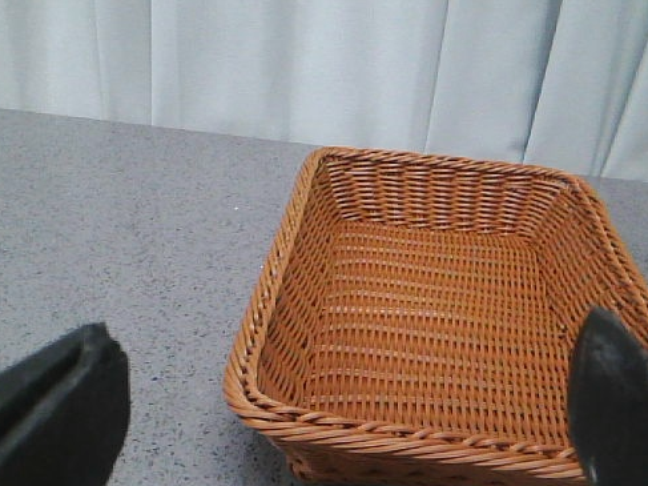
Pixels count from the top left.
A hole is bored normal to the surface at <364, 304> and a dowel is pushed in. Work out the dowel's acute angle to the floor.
88°
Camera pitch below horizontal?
30°
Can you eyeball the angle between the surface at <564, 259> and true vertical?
26°
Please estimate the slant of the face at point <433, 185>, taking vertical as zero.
14°
